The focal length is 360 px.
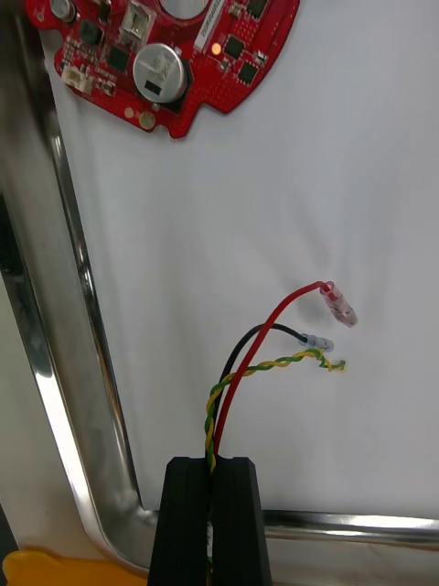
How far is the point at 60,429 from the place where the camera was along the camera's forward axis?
159 mm

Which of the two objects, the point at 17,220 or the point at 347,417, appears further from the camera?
the point at 347,417

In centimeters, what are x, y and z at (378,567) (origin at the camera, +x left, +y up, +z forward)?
(-8.2, -13.5, 17.6)

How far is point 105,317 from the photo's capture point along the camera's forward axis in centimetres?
16.8

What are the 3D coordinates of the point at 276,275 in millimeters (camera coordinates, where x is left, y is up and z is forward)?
(-27, 7, 149)

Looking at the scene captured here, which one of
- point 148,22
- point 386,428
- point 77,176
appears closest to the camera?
point 148,22

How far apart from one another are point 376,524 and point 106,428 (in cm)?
14.8

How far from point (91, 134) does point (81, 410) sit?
118 mm

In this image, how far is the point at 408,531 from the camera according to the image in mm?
183

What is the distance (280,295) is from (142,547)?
0.512ft

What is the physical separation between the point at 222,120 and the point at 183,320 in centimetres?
8.4

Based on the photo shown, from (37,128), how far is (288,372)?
14.3 centimetres

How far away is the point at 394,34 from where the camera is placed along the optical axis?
115 millimetres

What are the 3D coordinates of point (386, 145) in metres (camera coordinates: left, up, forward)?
(-0.062, 0.052, 0.127)

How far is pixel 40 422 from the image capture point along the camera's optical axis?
0.21 meters

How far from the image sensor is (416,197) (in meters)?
0.13

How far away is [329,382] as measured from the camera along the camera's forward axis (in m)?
0.16

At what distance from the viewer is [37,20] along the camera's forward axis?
0.390ft

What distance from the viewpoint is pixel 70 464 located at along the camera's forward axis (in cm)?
16.6

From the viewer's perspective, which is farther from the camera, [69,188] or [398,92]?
[69,188]

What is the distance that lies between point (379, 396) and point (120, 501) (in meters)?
0.14

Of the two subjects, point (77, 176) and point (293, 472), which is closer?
point (77, 176)

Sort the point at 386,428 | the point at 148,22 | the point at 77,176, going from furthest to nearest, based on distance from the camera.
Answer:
the point at 386,428, the point at 77,176, the point at 148,22
